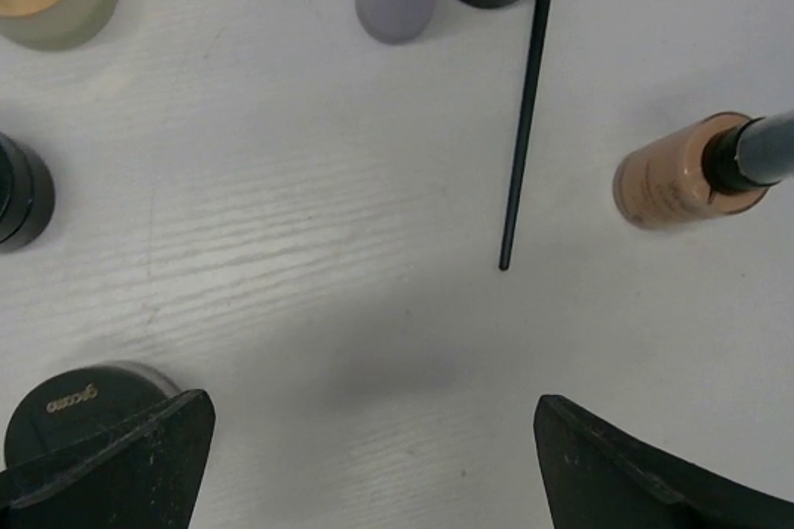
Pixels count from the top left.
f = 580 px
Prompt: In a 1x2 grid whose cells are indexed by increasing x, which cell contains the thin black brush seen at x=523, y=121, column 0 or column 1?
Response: column 1

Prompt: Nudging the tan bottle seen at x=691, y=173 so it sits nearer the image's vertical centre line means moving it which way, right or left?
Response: left

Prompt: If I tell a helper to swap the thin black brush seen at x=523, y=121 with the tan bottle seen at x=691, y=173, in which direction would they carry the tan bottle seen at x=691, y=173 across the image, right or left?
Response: left

